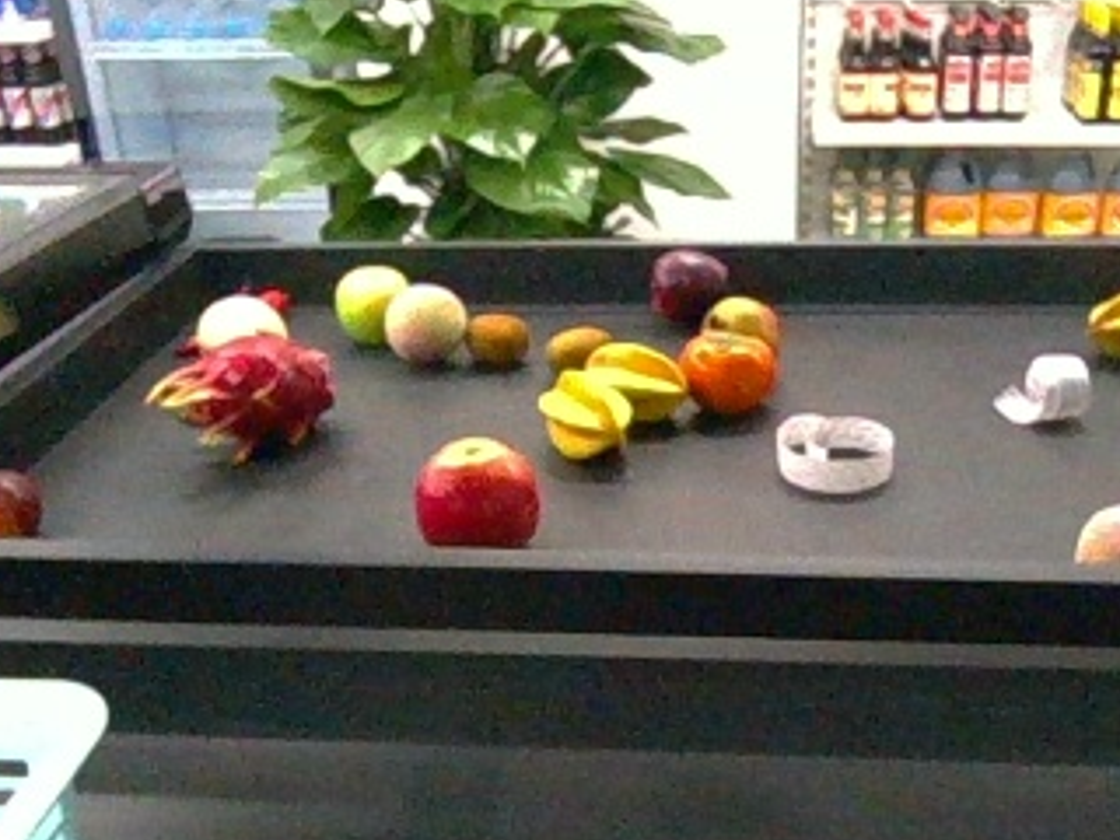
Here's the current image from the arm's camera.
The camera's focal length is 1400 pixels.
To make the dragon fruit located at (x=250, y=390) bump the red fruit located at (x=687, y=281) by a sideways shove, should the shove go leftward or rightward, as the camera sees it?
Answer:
rightward
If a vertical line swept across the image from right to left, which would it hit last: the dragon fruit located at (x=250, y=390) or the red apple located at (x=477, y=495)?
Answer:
the dragon fruit
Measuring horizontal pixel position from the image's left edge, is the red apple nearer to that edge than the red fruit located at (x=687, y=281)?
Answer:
yes
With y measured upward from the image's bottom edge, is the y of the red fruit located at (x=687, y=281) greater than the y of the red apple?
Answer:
yes
